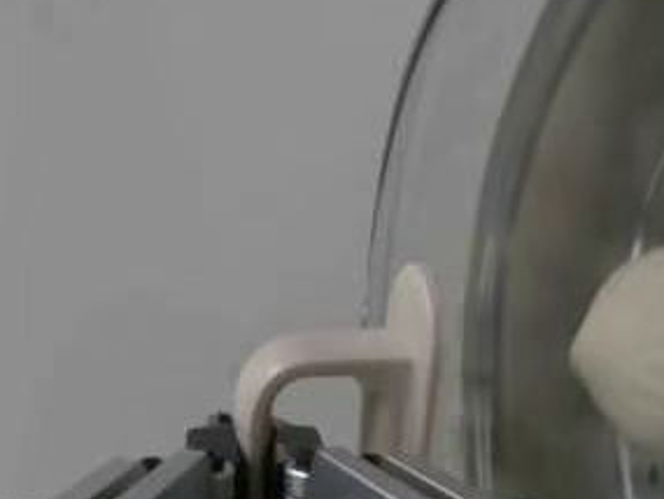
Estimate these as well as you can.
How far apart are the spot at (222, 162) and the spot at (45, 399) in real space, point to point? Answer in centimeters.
approx 20.0 cm

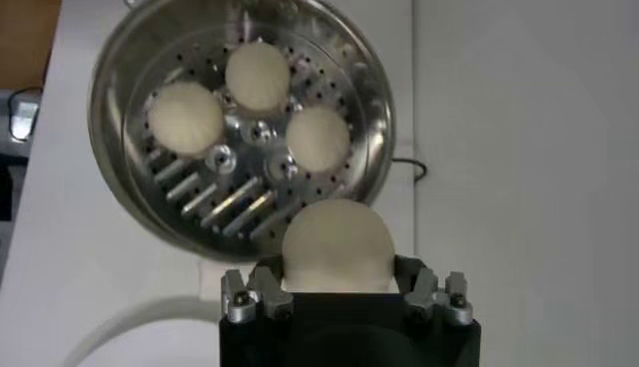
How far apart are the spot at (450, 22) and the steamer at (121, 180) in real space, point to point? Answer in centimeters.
approx 53.2 cm

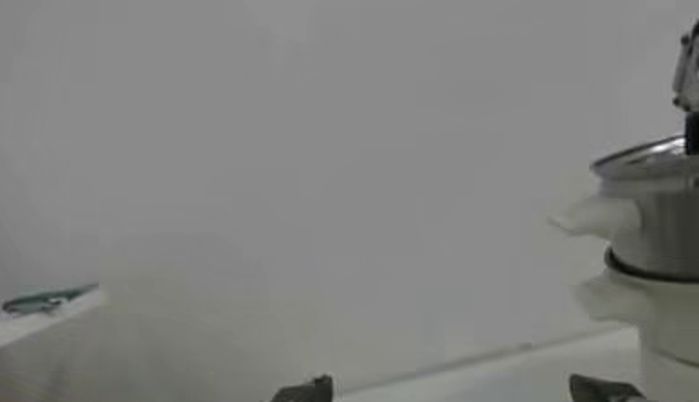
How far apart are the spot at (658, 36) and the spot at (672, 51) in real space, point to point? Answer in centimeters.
approx 2.3 cm

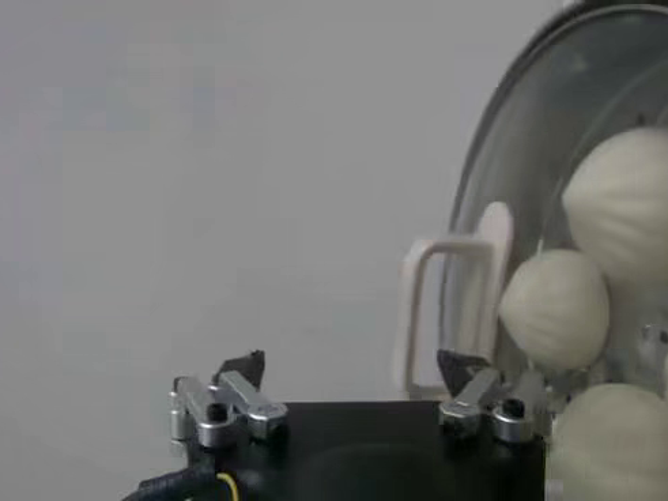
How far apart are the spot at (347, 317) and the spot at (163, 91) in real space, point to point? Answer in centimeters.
approx 32.7 cm

